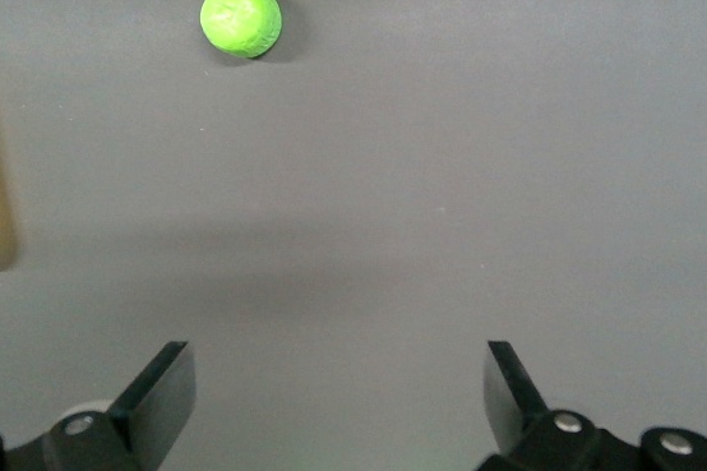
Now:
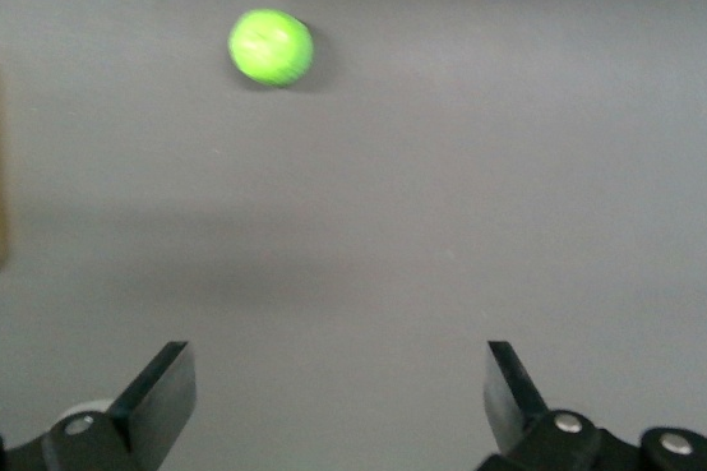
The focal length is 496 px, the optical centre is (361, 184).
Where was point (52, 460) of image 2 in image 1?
on the gripper
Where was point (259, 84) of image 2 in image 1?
[233, 58]
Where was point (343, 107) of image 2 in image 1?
[319, 73]
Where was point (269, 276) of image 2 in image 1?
[265, 248]
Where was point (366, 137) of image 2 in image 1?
[345, 100]
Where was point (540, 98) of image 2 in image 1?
[516, 44]
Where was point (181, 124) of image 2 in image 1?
[164, 106]
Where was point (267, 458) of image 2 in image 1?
[283, 428]
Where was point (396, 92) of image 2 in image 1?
[370, 52]
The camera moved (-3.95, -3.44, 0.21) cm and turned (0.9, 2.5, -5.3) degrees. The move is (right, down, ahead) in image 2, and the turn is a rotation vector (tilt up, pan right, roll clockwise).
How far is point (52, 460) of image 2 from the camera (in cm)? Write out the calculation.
In image 1: it moves with the camera, so can't triangulate
Depth ≈ 9.5 cm
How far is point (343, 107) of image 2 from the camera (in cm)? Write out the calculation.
In image 1: (319, 73)
Lens distortion: small
Without the rotation = (319, 73) rotated by (-0.9, -2.5, 5.3) degrees = (307, 76)
Disparity in x = 307 - 343 = -36 px
Pixels from centre = 307 - 361 = -54 px
Depth = (focal length · move right - pixels from centre · move ahead) / disparity = (496 · (-3.95) - (-54) · 0.21) / (-36) = (-1959.2 - (-11.34)) / (-36) = -1947.86 / (-36) = 54.1 cm
